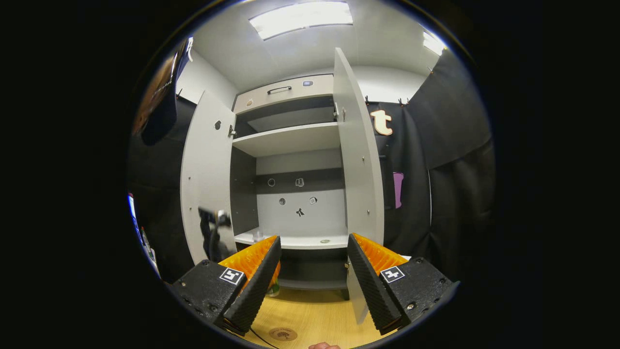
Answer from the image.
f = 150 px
What depth does the camera see the handle at <281, 89> at?
1) 1.447 m
2) 0.500 m
3) 0.851 m
=> 2
What depth does the camera see the point at <410, 104> at?
1) 1.682 m
2) 0.415 m
3) 3.386 m
4) 0.836 m
=> 4
Please tell me the depth of the point at <248, 221> as seen from the camera.
1) 0.426 m
2) 0.261 m
3) 0.160 m
4) 0.696 m
=> 4
Which lies at a shorter distance from the camera: the point at <401, 124> or the point at <290, 239>?
1) the point at <401, 124>
2) the point at <290, 239>
=> 2
Quick one: depth of the point at <388, 92>?
1) 0.422 m
2) 0.090 m
3) 0.194 m
4) 0.916 m
=> 4
